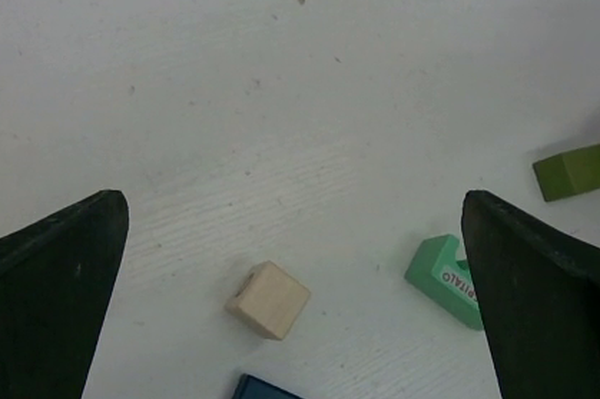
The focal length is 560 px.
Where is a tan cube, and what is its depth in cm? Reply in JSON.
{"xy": [271, 298], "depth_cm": 28.7}
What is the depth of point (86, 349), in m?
0.122
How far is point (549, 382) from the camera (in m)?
0.097
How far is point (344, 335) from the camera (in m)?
0.325
